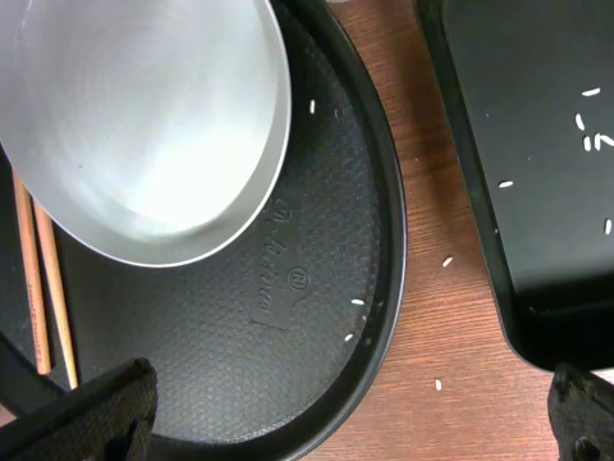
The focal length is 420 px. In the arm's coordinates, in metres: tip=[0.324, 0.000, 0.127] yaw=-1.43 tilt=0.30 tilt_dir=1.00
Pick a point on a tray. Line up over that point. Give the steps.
Tray: at (523, 53)
Going straight down, the gripper lands at: (406, 247)
Error right in the image ~ 0.048 m
Error up in the image ~ 0.090 m
Image right, in the arm's axes = (cos(yaw), sin(yaw)) = (cos(-1.43), sin(-1.43)) = (0.140, -0.990)
Image up, in the arm's axes = (-sin(yaw), cos(yaw)) = (0.990, 0.140)
Move = error right * image right + error up * image up = 0.048 * (0.140, -0.990) + 0.090 * (0.990, 0.140) = (0.096, -0.035) m
New position = tip + move = (0.324, 0.000) + (0.096, -0.035) = (0.420, -0.035) m
Distance to move = sqrt(0.096**2 + (-0.035)**2) = 0.102 m
Lined up before the move (within 0.02 m)? 0.102 >= 0.02, so no
